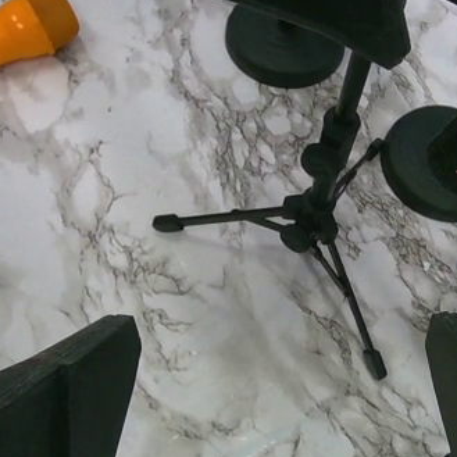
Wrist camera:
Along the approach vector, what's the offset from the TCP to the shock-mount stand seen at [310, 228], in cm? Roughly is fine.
17 centimeters from the fingertips.
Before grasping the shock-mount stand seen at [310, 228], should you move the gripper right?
yes
